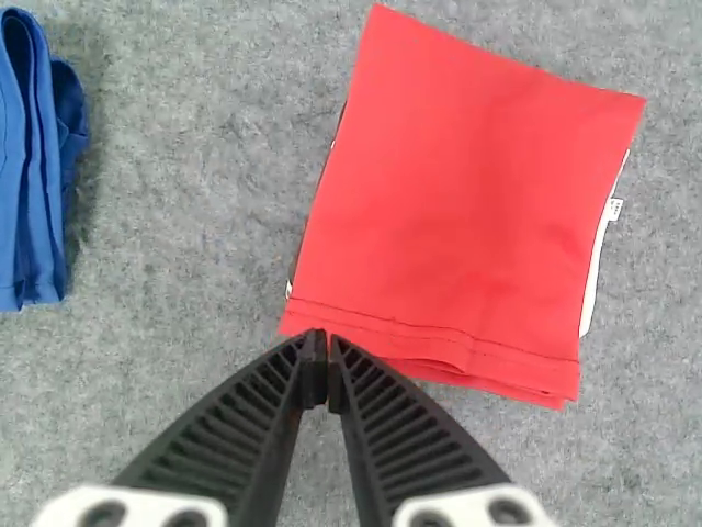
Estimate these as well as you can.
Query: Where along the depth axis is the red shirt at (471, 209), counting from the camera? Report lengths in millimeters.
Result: Estimated at 252 mm.
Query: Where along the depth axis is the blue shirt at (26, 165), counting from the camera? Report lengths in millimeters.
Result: Estimated at 247 mm.
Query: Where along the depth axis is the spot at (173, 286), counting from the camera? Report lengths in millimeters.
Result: Estimated at 283 mm.
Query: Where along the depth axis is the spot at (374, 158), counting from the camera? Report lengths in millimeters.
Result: Estimated at 243 mm.
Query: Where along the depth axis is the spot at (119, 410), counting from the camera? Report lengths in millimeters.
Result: Estimated at 274 mm.
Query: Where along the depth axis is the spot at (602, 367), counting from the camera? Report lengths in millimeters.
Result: Estimated at 335 mm.
